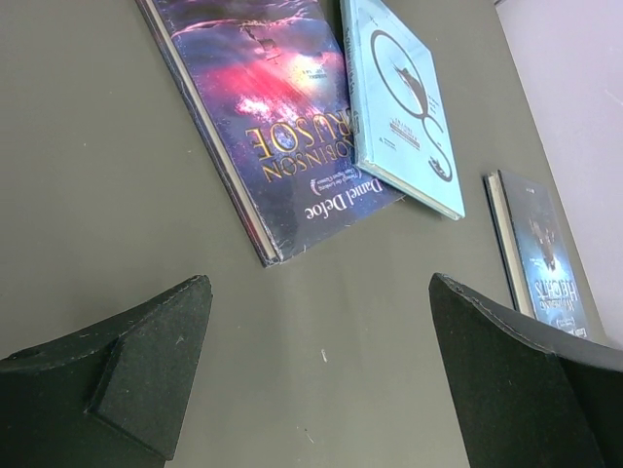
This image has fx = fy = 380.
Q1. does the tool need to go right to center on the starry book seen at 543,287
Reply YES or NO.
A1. YES

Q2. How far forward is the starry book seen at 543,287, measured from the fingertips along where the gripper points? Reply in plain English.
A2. The remaining forward travel before the fingers are even with the starry book seen at 543,287 is 6.1 in.

